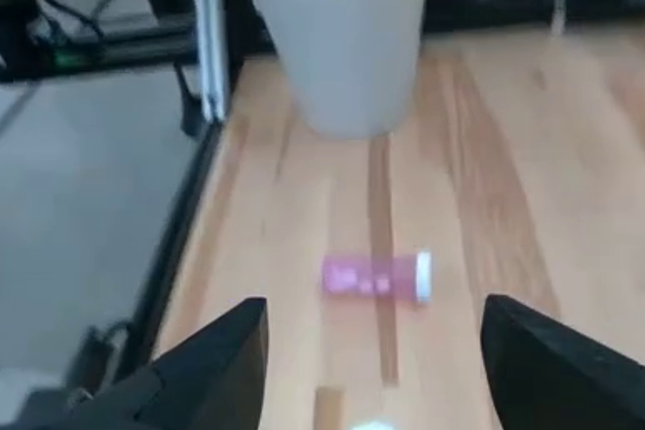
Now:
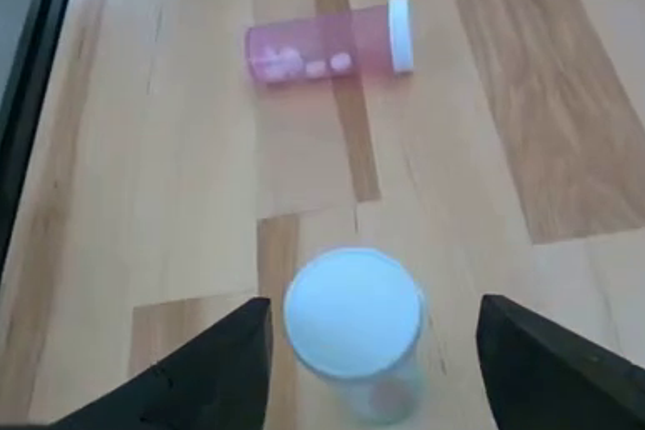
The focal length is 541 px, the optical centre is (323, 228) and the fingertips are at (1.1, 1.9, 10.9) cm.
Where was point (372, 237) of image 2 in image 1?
[391, 416]
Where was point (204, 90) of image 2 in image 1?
[288, 288]
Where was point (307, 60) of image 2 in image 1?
[360, 281]
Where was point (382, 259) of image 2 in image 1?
out of view
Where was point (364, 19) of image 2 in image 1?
[400, 263]
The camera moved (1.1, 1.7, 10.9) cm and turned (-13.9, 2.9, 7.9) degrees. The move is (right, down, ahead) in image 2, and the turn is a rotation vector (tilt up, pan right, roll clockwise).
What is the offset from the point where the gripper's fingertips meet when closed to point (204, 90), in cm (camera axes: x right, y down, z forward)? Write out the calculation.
Match in image 1: (288, 288)
Lens distortion: small
With the camera's turn undone = (288, 288) rotated by (13.9, -2.9, -7.9) degrees = (260, 163)
Parallax in y = 163 − 90 = 73 px
Pixels from centre = 163 − 228 = -65 px
Depth = (focal length × move down − pixels from centre × move ahead) ÷ parallax = (541 × 1.7 − (-65) × 10.9) ÷ 73 = (919.7 − (-708.5)) ÷ 73 = 1628.2 ÷ 73 = 22.3 cm
Right of the camera = (x − centre x) × depth ÷ focal length = (204 − 323) × 22.3 ÷ 541 = -4.9 cm
Down from the camera = (y − centre y) × depth ÷ focal length = (90 − 228) × 22.3 ÷ 541 = -5.7 cm
From the fingertips = (right, down, depth) − fingertips = (-4.9, -5.7, 22.3) − (1.1, 1.9, 10.9) = (-6.0, -7.6, 11.4) cm
Between the fingers? no
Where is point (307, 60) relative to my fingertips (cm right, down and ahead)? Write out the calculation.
Match in image 1: (360, 281)
Lens distortion: small
With the camera's turn undone = (360, 281) rotated by (13.9, -2.9, -7.9) degrees = (331, 146)
Parallax in y = 146 − 60 = 86 px
Pixels from centre = 146 − 228 = -82 px
Depth = (focal length × move down − pixels from centre × move ahead) ÷ parallax = (541 × 1.7 − (-82) × 10.9) ÷ 86 = (919.7 − (-893.8)) ÷ 86 = 1813.5 ÷ 86 = 21.1 cm
Right of the camera = (x − centre x) × depth ÷ focal length = (307 − 323) × 21.1 ÷ 541 = -0.6 cm
Down from the camera = (y − centre y) × depth ÷ focal length = (60 − 228) × 21.1 ÷ 541 = -6.6 cm
From the fingertips = (right, down, depth) − fingertips = (-0.6, -6.6, 21.1) − (1.1, 1.9, 10.9) = (-1.7, -8.5, 10.2) cm
Between the fingers? no
